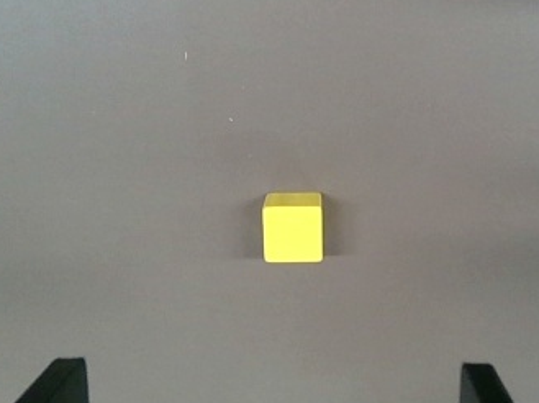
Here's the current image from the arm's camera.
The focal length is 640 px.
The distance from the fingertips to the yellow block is 37 cm.
